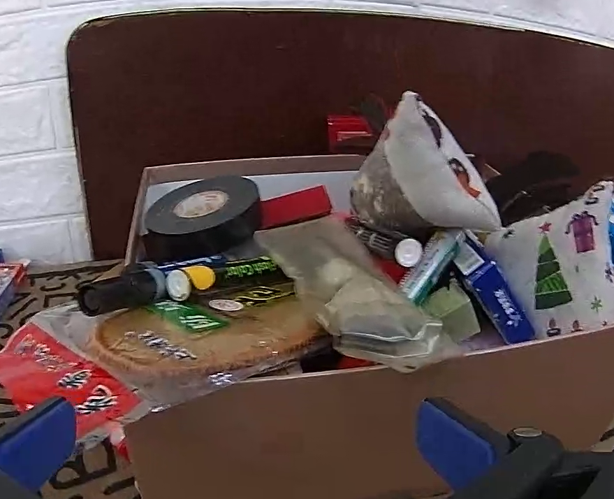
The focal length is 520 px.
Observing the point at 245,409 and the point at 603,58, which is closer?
the point at 245,409

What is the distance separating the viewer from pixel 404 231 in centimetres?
27.2

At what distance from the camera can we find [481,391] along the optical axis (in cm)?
21.4

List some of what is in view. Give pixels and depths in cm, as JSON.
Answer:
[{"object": "cardboard box", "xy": [372, 429], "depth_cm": 20.8}]

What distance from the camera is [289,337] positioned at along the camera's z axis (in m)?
0.197

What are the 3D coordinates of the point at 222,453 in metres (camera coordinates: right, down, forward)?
(-0.033, 0.083, 0.197)

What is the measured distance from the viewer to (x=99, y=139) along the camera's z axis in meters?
0.439

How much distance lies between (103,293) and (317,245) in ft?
0.384

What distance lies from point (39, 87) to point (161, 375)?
0.379 m

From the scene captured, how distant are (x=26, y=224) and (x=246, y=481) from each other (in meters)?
0.380

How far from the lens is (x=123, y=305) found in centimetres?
19.3

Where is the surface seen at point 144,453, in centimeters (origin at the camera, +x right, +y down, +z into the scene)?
(-6.4, 8.1, 18.9)

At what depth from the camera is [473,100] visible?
1.676 ft

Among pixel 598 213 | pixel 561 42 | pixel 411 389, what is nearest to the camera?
pixel 411 389

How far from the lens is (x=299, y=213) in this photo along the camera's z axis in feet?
1.061

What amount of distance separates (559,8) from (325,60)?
314 millimetres

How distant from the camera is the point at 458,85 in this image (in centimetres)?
50.1

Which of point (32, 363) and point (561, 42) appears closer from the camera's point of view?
point (32, 363)
